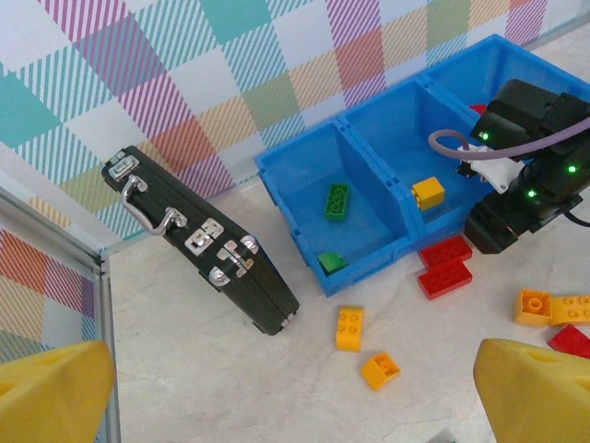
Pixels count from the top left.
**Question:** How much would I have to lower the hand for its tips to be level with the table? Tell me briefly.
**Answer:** The fingertips are 42.0cm off the table.

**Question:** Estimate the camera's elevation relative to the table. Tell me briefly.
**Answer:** The lens's height over the table is 51.3cm.

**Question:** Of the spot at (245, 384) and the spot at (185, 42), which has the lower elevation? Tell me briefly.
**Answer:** Of the spot at (245, 384) and the spot at (185, 42), the spot at (245, 384) is lower.

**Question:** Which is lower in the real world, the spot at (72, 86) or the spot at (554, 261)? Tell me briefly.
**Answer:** The one that's lower is the spot at (554, 261).

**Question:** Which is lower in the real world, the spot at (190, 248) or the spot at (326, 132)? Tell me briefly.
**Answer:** The one that's lower is the spot at (326, 132).

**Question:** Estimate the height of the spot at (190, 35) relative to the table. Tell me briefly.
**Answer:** The spot at (190, 35) is 28.5cm above the table.

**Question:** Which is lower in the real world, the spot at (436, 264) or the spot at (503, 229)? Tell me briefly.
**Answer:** The one that's lower is the spot at (436, 264).

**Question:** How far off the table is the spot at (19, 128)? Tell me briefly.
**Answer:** Relative to the table, the height of the spot at (19, 128) is 27.6cm.

